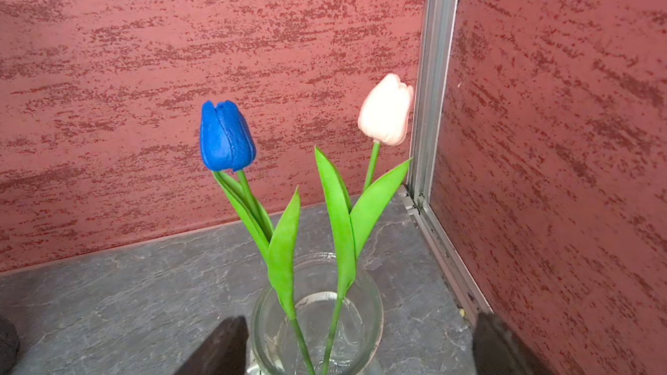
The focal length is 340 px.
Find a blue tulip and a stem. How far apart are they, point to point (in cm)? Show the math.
Blue tulip: at (226, 136), depth ≈ 21.0 cm
Stem: at (337, 312), depth ≈ 25.8 cm
Offset across the image ≈ 14.1 cm
Depth offset = 25.8 - 21.0 = 4.8 cm
Total distance = sqrt(offset across the image^2 + depth offset^2) = sqrt(14.1^2 + 4.8^2) = 14.9 cm
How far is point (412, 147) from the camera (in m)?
0.58
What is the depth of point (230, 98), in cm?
45.6
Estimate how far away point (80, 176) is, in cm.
45.5
